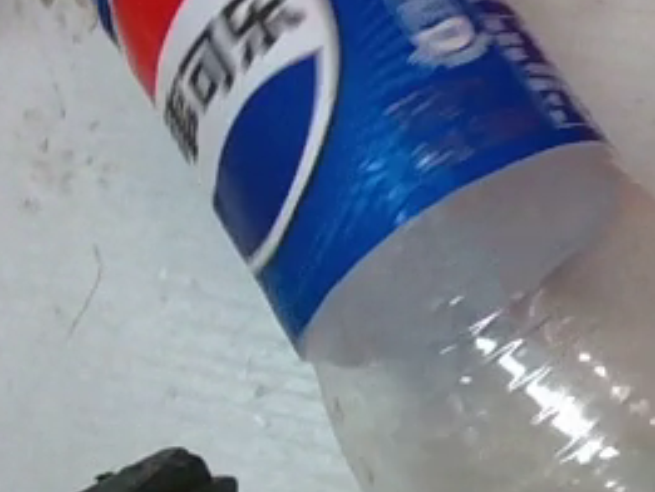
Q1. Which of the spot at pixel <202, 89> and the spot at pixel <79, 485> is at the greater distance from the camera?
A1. The spot at pixel <79, 485>

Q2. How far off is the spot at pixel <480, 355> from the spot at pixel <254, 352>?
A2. 7.6 centimetres

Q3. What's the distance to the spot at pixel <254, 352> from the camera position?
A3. 21.0 centimetres

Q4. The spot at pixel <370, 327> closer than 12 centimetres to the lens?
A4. No

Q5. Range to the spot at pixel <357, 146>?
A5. 15.1 centimetres

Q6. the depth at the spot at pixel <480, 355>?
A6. 14.1 centimetres

